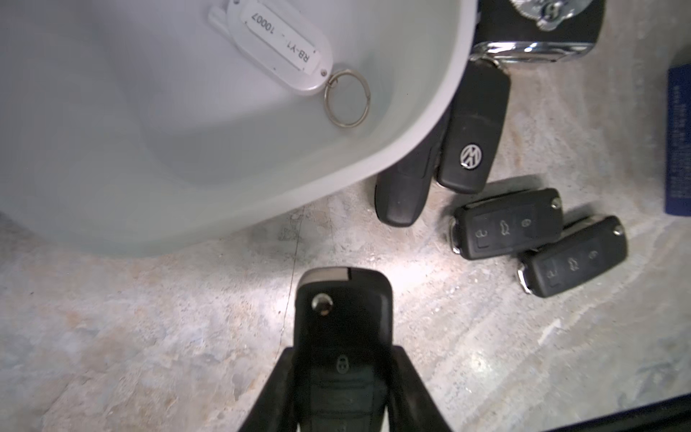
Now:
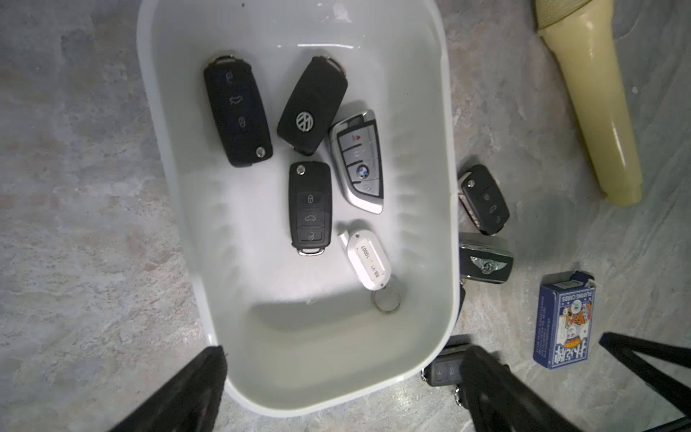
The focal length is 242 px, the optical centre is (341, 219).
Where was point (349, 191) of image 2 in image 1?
out of view
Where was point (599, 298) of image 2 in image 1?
out of view
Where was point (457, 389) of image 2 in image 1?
[521, 267]
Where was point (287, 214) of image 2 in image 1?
out of view
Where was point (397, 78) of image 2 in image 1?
out of view
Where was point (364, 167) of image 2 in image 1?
out of view
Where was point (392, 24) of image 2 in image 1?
out of view
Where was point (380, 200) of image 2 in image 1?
out of view
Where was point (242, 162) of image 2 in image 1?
out of view
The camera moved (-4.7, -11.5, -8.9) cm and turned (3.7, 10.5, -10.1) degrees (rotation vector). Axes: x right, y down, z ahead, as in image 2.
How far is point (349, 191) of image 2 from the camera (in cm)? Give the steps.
Match in image 1: out of view, so can't triangulate
Depth by eye ≈ 19.7 cm
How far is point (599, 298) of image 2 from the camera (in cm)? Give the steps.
Match in image 1: out of view, so can't triangulate
Depth by eye ≈ 31.0 cm
